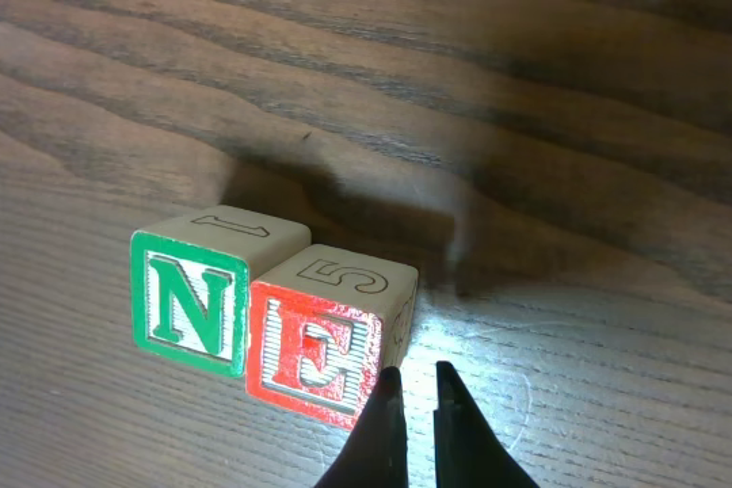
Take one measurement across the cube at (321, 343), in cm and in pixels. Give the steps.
Real size ≈ 3.9 cm
Edges: (305, 414), (344, 251)
Size in pixels = √((344 - 305)² + (414 - 251)²) = 168 px
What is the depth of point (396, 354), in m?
0.104
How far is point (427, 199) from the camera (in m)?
0.109
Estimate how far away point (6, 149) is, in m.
0.136
